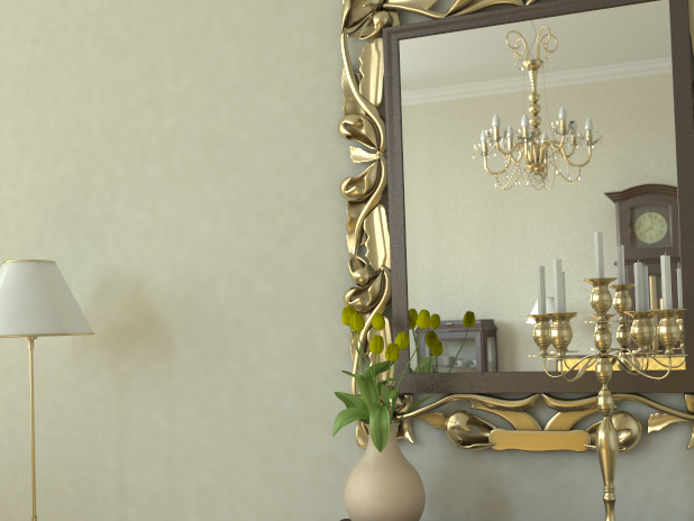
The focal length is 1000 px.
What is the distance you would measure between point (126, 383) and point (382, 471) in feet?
3.53

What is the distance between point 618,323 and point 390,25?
1.06 metres

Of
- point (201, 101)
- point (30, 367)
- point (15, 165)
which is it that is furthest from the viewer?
point (15, 165)

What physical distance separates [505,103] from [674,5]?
1.58 ft

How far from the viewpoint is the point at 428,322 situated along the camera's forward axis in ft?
8.36

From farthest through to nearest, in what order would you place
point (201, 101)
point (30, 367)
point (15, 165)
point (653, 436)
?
point (15, 165) > point (201, 101) > point (30, 367) > point (653, 436)

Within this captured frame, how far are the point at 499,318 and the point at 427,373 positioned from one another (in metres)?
0.25

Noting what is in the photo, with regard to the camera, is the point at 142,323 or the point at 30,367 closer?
the point at 30,367

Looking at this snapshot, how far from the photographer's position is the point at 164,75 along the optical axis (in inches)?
127

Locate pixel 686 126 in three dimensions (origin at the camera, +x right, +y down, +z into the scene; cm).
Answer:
(86, -34, 257)

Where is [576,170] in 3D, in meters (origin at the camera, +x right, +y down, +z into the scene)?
(0.61, -0.24, 2.67)

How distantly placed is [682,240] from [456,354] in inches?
25.9

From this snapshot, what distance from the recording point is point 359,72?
2969 mm

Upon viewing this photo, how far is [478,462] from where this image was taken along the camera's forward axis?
2.78m

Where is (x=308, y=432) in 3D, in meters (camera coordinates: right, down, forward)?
(-0.12, 0.52, 2.97)

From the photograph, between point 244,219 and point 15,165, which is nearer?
point 244,219

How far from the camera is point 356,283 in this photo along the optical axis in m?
2.87

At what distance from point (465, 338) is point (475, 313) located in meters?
0.07

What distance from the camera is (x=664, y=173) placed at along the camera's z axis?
2.59 meters

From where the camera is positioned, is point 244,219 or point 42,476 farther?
point 42,476

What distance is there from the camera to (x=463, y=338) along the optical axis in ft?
9.05

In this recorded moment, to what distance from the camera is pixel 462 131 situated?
110 inches

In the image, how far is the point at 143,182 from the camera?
10.6ft
